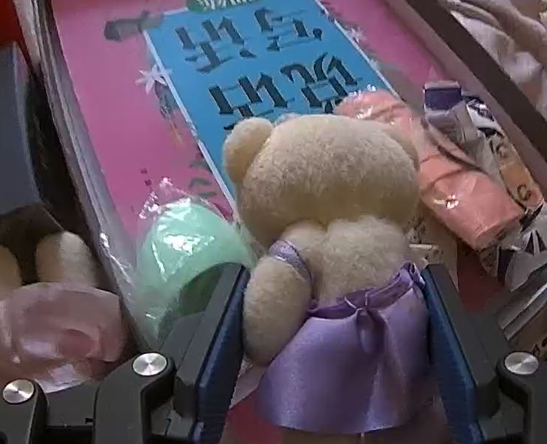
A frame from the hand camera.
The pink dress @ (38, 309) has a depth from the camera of 129 mm.
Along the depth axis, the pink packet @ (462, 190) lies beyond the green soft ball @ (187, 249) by 42 mm.
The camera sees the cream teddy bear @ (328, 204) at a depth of 118 mm.
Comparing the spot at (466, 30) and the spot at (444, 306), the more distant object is the spot at (466, 30).
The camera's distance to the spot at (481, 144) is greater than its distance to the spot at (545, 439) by 151 mm.
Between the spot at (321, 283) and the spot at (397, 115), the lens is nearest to the spot at (321, 283).
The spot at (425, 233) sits 186 mm from the camera.
